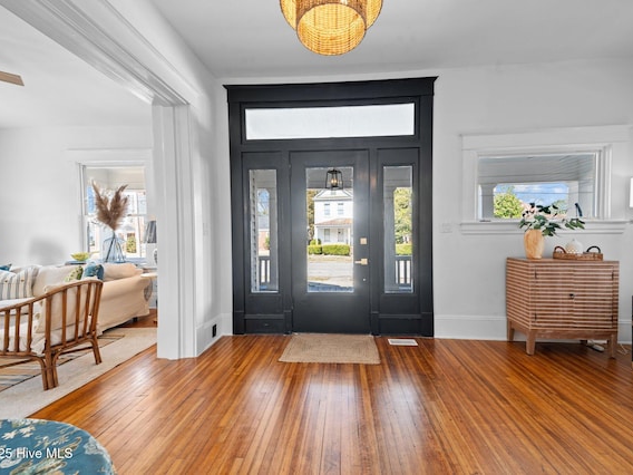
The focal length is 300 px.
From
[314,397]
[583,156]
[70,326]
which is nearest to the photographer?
[314,397]

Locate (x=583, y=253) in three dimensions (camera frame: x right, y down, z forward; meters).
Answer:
(2.72, 0.16, 2.97)

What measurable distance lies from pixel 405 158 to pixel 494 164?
1.03m

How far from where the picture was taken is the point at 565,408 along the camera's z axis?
2.01m

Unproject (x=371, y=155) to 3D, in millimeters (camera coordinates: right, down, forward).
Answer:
(651, -957, 3501)

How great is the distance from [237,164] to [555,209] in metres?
3.62

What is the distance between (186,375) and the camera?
265 centimetres

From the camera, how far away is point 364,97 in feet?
11.3

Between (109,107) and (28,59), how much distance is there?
1.21 m

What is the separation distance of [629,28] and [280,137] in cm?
351

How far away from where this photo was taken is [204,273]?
10.8ft

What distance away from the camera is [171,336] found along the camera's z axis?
9.87 ft

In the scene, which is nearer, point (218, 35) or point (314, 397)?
point (314, 397)

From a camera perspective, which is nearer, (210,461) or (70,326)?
(210,461)

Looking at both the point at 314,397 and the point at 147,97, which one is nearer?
the point at 314,397

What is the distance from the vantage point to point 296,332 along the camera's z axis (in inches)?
144

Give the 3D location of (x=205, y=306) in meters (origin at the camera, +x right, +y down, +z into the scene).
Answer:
(-1.19, 0.74, 3.30)

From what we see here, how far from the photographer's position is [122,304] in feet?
13.2

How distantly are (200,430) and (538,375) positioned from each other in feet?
8.79

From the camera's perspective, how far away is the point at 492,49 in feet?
9.85

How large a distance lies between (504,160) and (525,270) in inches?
51.9

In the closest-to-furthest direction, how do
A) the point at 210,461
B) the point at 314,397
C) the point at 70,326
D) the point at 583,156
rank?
the point at 210,461
the point at 314,397
the point at 70,326
the point at 583,156

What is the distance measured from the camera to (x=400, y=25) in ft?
8.66
